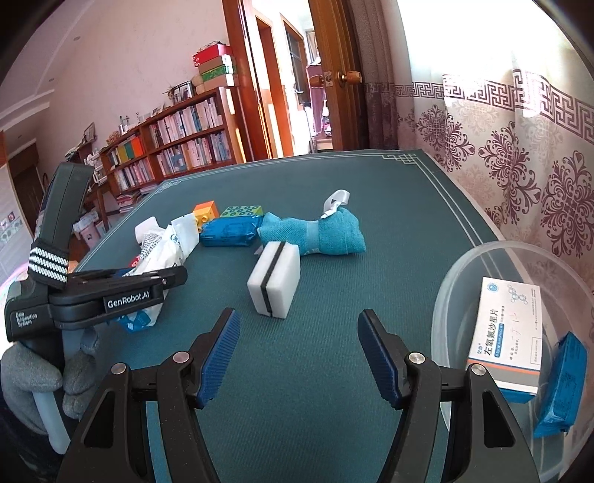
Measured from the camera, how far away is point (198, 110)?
1247 millimetres

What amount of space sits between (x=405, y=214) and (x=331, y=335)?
195 mm

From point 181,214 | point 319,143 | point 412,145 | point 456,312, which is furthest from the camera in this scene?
point 319,143

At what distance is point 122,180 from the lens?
1748 millimetres

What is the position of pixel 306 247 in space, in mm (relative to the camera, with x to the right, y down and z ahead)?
(9, -4, 235)

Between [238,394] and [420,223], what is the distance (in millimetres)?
272

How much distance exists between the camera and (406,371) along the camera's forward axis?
0.07 meters

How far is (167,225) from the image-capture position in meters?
0.38

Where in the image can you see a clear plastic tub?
(464, 268)

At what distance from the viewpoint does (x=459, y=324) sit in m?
0.14

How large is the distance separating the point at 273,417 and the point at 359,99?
1113 mm

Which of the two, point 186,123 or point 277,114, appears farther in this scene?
point 277,114

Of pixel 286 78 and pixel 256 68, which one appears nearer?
pixel 256 68

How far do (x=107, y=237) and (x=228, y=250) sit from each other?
1.348ft

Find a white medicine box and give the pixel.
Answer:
(509, 334)

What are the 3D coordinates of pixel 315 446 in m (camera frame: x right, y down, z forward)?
(0.011, 0.125, 0.106)

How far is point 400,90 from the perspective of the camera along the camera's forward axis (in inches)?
25.00

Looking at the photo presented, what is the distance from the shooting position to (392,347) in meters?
0.08

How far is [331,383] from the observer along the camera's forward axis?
140 millimetres

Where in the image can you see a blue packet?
(564,386)
